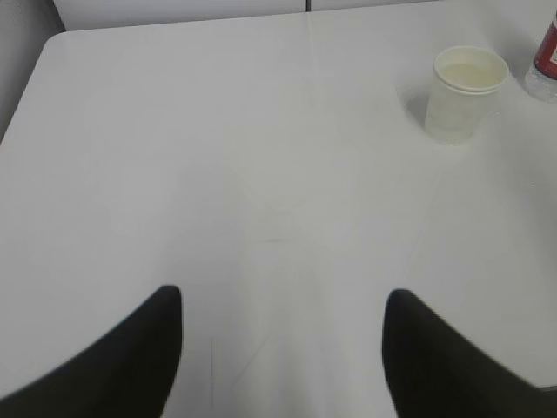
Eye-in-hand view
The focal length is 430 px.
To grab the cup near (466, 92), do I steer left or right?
right
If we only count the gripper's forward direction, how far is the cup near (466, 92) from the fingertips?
12.8 in
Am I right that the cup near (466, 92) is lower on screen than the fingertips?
no
